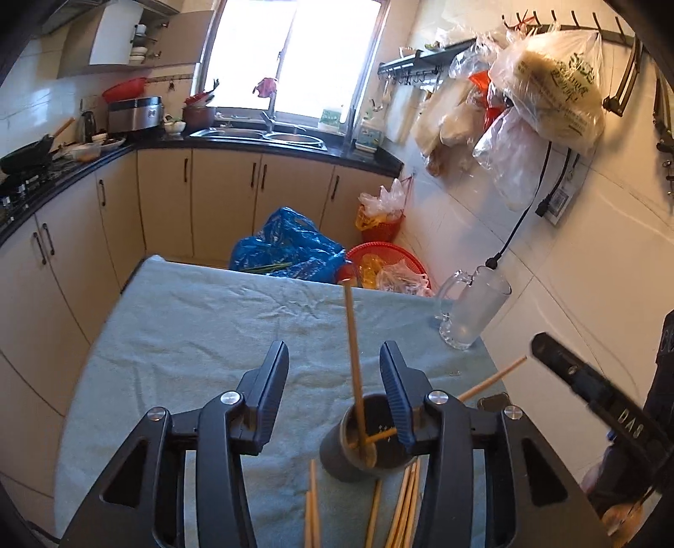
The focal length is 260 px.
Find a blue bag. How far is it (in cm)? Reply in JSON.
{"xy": [289, 238], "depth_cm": 79.1}
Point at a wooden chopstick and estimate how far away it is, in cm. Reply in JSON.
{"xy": [378, 484], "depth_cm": 23.4}
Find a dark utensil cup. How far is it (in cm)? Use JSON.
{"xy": [354, 468], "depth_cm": 18.7}
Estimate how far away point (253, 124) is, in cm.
141.6
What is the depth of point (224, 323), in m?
0.364
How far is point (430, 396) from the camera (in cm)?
7.7
